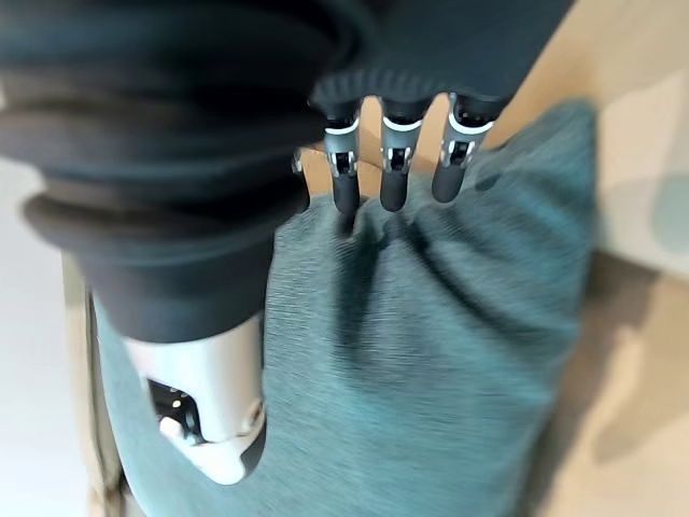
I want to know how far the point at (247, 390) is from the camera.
0.075 meters
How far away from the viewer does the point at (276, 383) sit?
0.184 meters
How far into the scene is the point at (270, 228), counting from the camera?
0.063 meters
